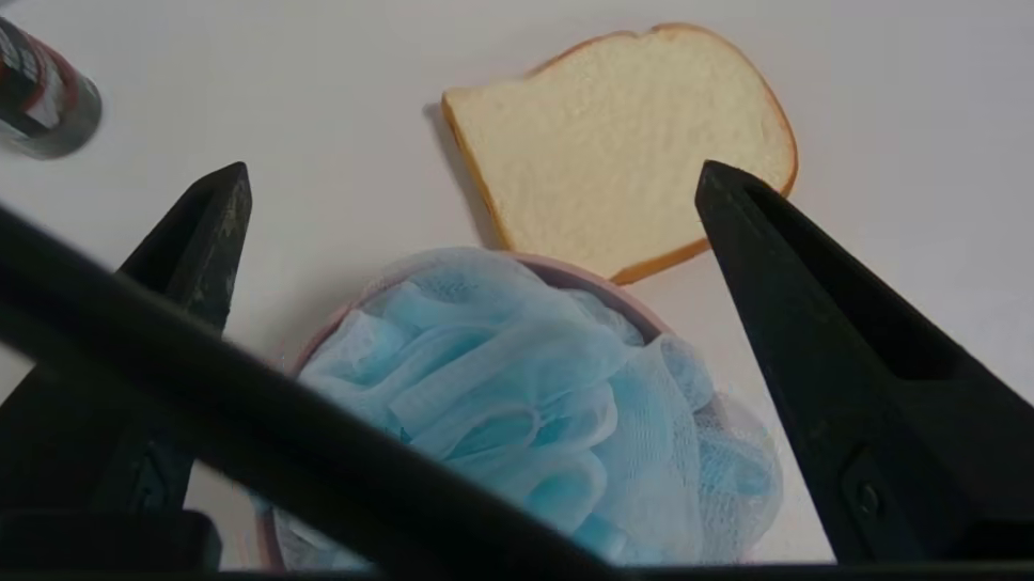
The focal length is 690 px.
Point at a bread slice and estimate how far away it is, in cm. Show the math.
Location: (589, 136)
Edges: (487, 204), (776, 101)
Size in pixels = √((776 - 487)² + (204 - 101)²) = 307 px
True size ≈ 13.3 cm
Depth = focal length · true size / size in pixels = 690 · 13.3 / 307 = 29.9 cm
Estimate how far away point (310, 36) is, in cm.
36.0
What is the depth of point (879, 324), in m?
0.087
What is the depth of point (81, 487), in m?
0.062
